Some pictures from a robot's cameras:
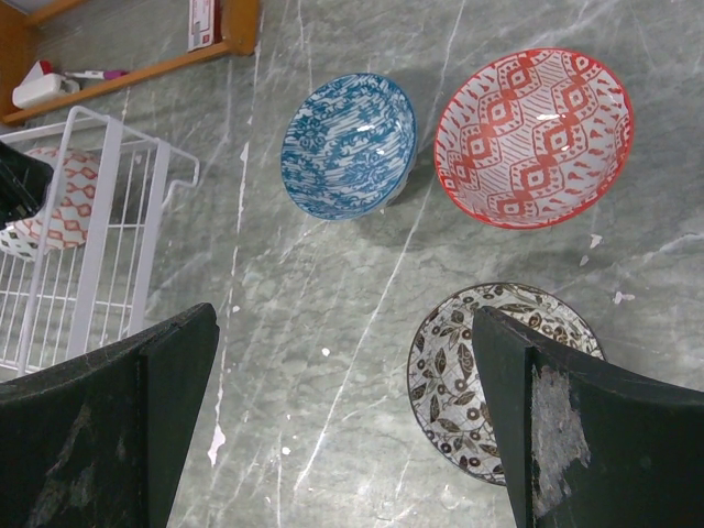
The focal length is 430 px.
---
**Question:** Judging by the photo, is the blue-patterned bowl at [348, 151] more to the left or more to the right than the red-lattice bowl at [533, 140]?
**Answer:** left

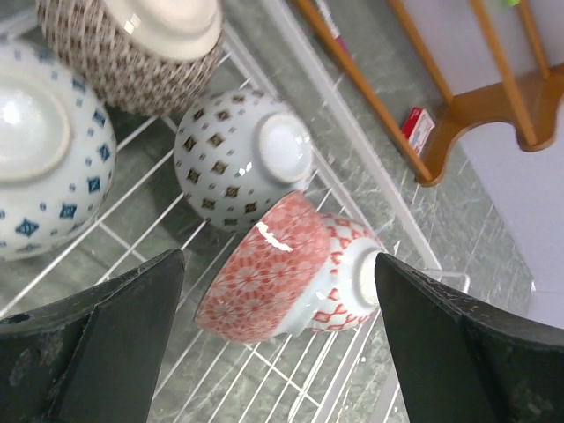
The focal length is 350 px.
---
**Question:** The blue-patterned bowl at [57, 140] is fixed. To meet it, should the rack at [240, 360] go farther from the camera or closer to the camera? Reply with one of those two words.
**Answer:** closer

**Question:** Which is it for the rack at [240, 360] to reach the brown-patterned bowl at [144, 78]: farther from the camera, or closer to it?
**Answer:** closer

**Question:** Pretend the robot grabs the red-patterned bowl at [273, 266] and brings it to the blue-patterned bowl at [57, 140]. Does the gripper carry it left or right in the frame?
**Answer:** left

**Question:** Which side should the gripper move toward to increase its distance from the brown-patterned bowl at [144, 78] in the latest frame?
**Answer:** right

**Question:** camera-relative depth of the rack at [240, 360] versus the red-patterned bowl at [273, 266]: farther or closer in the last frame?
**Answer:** farther

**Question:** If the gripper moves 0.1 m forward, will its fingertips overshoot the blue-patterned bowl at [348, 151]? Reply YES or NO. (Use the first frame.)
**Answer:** NO

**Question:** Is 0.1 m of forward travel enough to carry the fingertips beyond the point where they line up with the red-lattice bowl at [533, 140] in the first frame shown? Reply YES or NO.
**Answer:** NO

